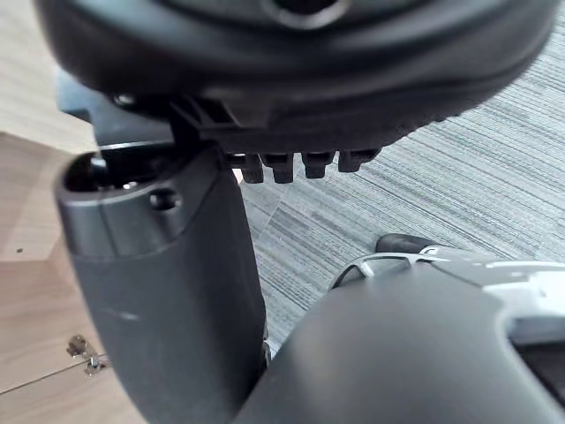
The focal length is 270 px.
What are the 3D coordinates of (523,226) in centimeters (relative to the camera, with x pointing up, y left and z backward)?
(-2.0, -43.3, -48.7)

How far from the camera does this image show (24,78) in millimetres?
242

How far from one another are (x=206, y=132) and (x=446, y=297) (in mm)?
105

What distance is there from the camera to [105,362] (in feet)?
1.825

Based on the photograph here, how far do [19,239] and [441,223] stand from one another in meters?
0.915

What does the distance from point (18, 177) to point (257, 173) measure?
67.5 cm

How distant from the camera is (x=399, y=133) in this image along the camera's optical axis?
0.222ft

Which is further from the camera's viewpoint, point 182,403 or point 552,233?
point 552,233

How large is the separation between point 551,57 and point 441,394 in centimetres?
72.6

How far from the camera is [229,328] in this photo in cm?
6.8

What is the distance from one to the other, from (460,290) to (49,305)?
0.779m

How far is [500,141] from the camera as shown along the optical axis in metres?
0.510

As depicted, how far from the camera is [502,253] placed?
0.493m

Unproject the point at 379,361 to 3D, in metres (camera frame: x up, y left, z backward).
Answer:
(-0.039, -0.024, -0.071)

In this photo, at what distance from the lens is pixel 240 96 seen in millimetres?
50

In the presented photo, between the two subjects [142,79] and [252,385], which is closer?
[142,79]

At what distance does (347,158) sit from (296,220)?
1.696 feet

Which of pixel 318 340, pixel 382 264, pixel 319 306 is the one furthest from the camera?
pixel 382 264

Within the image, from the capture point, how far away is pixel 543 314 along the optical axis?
0.280 feet

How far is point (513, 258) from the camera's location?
19.20 inches

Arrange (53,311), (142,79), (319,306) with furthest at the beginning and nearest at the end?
(53,311) → (319,306) → (142,79)

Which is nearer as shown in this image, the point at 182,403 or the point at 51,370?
the point at 182,403

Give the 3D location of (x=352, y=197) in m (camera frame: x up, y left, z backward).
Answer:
(0.040, -0.141, -0.582)
